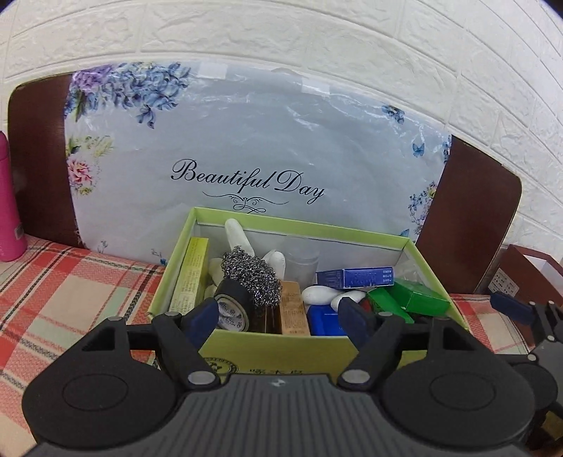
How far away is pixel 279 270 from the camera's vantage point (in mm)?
243

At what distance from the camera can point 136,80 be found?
21.1cm

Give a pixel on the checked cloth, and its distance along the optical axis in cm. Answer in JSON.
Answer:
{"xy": [70, 299], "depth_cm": 22.9}

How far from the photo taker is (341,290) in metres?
0.234

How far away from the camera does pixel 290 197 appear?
11.44 inches

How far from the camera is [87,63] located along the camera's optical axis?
20.4 centimetres

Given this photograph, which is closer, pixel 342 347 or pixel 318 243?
pixel 342 347

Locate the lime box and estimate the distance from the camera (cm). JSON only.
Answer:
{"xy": [281, 347], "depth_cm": 17.0}

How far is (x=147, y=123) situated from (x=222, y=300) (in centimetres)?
20.1

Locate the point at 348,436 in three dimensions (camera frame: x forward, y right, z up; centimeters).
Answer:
(4.0, 1.4, -4.0)

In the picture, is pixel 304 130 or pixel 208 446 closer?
pixel 208 446

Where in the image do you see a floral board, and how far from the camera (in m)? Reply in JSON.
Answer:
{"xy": [264, 148], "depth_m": 0.261}

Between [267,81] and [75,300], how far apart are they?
32.0 cm

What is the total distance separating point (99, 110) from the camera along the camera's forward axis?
8.64 inches

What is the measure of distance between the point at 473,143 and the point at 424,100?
10.6 centimetres

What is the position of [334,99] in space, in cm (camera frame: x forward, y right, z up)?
(23.7, 5.8, 14.2)

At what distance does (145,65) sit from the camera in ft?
0.685

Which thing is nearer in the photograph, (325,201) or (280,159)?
(280,159)

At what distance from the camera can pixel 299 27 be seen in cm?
21.3

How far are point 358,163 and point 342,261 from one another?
0.406 feet
